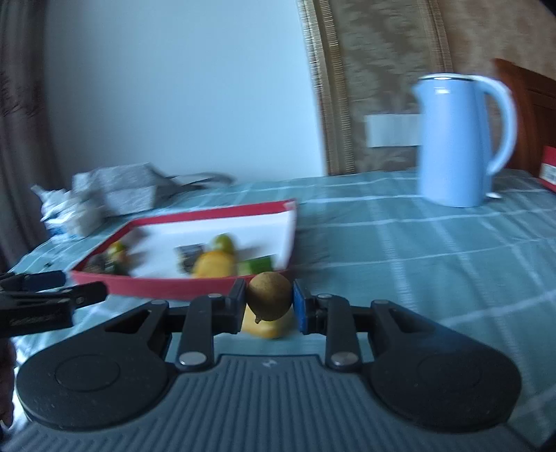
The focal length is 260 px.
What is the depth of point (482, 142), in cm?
31.7
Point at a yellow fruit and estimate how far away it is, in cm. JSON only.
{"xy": [269, 291], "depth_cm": 12.2}
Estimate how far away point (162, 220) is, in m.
0.452
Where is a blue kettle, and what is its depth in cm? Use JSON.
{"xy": [458, 163], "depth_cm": 34.5}
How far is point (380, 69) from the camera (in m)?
0.563
